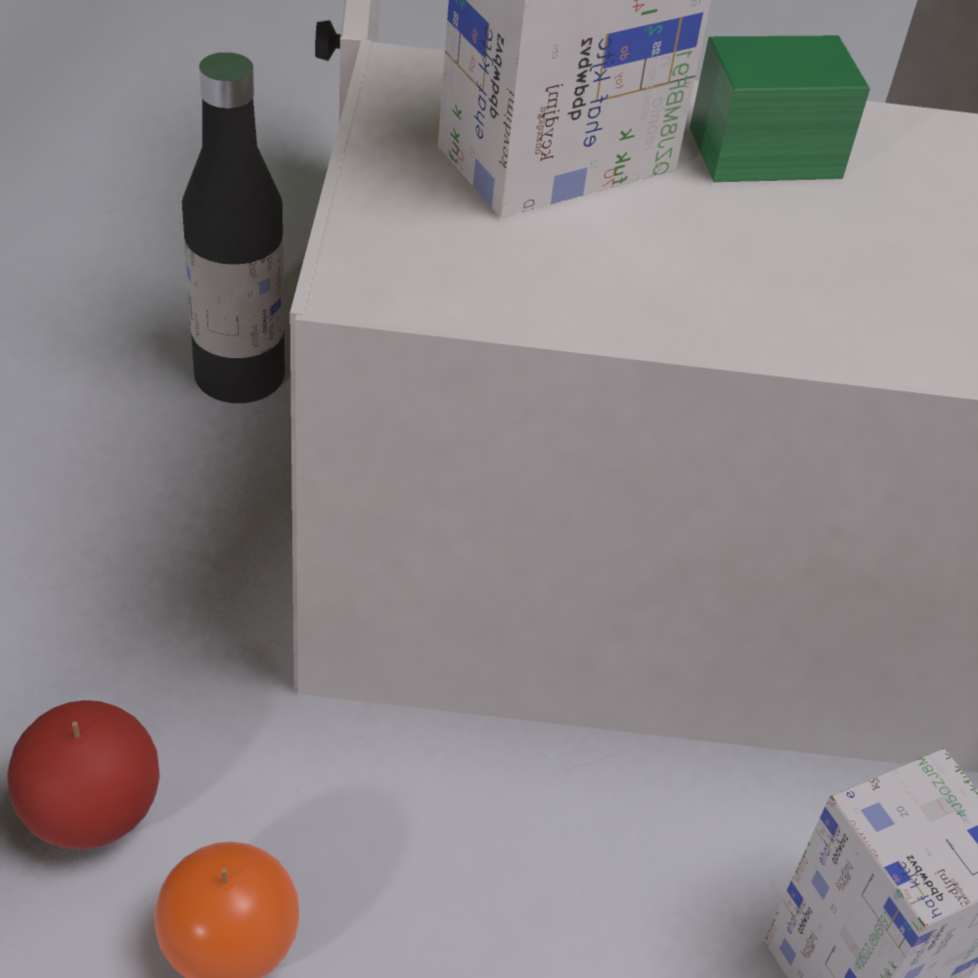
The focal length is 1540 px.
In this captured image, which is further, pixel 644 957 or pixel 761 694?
pixel 761 694

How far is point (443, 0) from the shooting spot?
4.530 ft

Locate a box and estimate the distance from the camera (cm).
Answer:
[777,108], 72.4 cm

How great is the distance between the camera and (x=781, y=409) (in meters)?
0.671

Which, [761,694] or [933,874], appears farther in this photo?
[761,694]

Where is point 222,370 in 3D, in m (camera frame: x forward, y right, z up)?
(0.985, -0.171, 0.076)

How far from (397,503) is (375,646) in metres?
0.114

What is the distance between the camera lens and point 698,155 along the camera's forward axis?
76.6 centimetres

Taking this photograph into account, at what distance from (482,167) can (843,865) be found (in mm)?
356

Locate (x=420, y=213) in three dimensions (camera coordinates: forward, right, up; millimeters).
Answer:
(714, -32, 128)

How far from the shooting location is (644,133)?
72.6cm

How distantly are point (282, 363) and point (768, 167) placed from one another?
15.12 inches

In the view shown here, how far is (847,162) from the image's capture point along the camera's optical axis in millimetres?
755

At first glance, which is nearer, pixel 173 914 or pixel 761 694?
pixel 173 914

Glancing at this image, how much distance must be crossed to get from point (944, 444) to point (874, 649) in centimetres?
14.7

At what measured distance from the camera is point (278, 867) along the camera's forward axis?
2.370 feet

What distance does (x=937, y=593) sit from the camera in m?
0.750

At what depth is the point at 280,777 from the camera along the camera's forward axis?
81.5 centimetres
